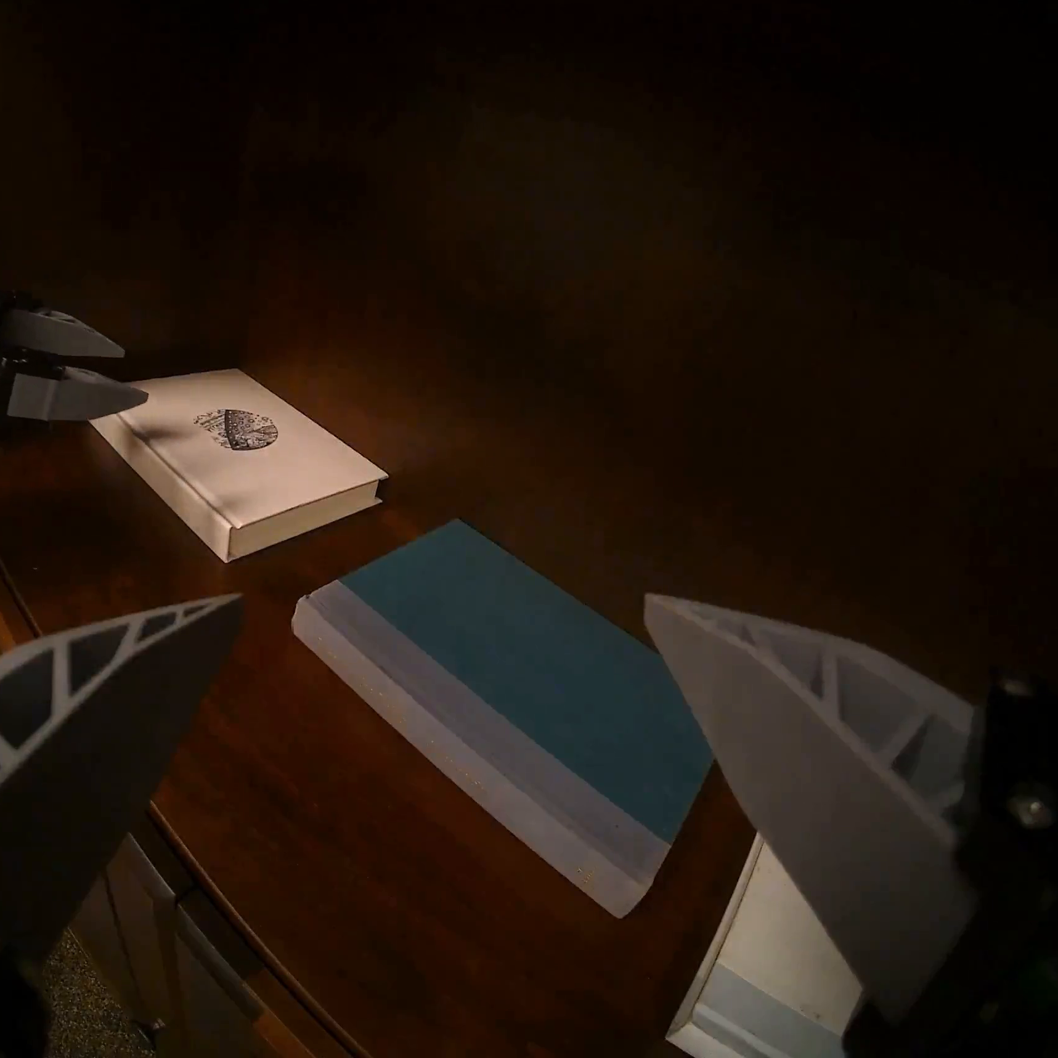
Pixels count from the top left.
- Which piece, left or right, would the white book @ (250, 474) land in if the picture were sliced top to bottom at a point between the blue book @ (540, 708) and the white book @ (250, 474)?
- left
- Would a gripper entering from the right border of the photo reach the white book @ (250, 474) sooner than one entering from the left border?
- no
